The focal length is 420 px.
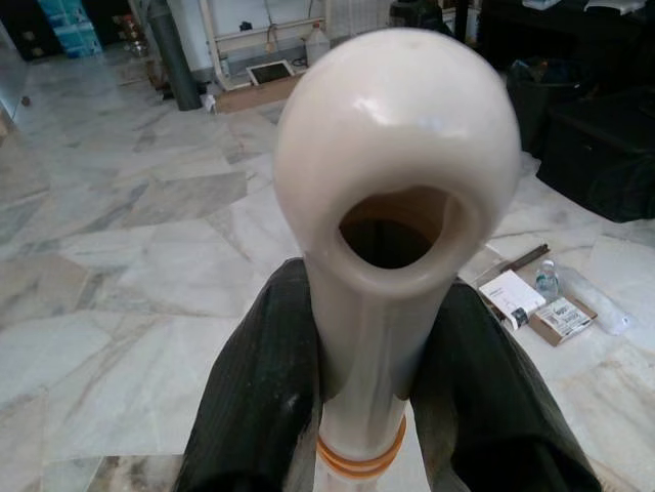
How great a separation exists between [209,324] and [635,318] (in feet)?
3.28

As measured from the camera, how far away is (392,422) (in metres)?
0.09

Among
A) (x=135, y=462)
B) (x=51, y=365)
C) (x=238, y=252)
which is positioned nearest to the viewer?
(x=135, y=462)

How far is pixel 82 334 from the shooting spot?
42.00 inches

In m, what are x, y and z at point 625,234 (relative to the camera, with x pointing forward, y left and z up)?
(1.157, -0.810, 0.022)

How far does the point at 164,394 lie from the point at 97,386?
0.17 meters

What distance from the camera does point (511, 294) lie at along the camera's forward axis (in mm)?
987

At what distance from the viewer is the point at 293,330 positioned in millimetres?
66

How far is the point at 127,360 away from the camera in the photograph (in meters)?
0.99

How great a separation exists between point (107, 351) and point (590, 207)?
4.575ft

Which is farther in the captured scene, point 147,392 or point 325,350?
point 147,392

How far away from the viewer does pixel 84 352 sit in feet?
3.37

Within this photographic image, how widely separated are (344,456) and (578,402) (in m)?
0.90

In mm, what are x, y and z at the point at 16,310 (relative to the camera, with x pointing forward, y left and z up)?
(1159, 882, -189)

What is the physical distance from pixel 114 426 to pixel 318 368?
1.00m

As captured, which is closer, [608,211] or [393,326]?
[393,326]

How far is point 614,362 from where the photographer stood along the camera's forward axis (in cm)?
86.9

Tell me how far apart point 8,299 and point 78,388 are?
0.46m

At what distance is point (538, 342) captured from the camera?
0.92 metres

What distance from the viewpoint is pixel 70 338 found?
1062mm

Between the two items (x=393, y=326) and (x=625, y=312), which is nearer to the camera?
(x=393, y=326)

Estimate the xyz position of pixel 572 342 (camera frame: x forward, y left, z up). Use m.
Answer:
(0.912, -0.523, -0.220)

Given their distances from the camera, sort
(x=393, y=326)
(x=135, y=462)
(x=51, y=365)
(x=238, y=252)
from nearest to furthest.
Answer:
1. (x=393, y=326)
2. (x=135, y=462)
3. (x=51, y=365)
4. (x=238, y=252)
